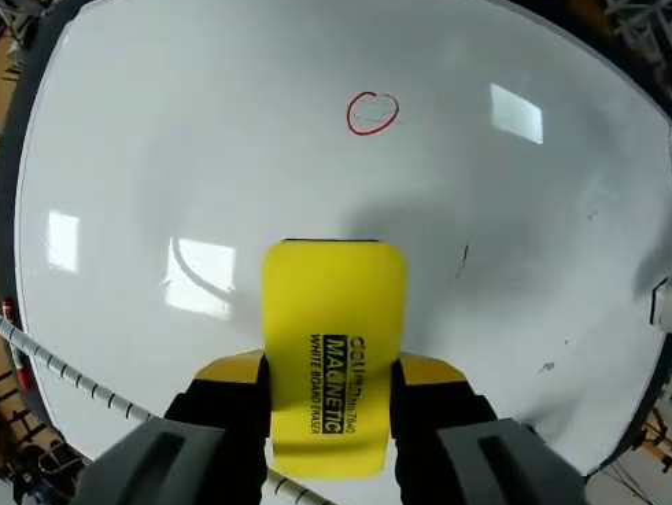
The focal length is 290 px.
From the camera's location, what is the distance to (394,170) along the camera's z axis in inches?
6.77

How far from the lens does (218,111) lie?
16.6 cm

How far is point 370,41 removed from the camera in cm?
16.1

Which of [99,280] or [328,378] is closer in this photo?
[328,378]

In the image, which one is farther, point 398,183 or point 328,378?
point 398,183

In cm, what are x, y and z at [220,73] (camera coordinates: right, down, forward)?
(-8.2, -12.4, 16.3)

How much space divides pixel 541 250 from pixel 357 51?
0.20m

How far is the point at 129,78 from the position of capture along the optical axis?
16.0 cm

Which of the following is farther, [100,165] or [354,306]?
[100,165]

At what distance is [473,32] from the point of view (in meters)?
0.16

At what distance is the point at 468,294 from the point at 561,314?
0.339 feet

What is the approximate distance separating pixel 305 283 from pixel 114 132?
0.686 feet

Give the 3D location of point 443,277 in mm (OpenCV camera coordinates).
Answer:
(70, 17, 180)

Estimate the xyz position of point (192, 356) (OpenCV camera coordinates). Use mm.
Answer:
(-104, 78, 185)

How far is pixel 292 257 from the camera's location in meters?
0.09

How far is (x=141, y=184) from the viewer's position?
0.17 metres

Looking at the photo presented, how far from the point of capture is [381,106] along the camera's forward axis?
0.17 meters

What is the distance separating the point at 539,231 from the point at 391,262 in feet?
0.52

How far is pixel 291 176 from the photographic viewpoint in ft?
0.56

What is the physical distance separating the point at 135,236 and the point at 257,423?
6.85 inches

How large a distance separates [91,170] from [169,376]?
0.18 meters
